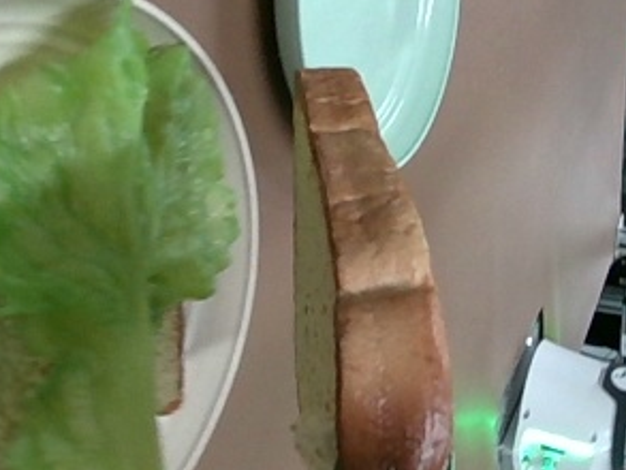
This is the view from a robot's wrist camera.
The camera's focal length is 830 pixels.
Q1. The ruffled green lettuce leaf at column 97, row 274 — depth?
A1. Approximately 0.249 m.

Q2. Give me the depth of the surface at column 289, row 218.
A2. Approximately 0.445 m.

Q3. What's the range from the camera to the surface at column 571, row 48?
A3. Approximately 1.016 m.

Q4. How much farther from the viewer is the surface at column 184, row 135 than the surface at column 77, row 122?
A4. Approximately 0.055 m.

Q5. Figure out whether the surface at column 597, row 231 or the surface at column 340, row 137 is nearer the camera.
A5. The surface at column 340, row 137.

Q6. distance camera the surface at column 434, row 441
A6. Approximately 0.137 m.

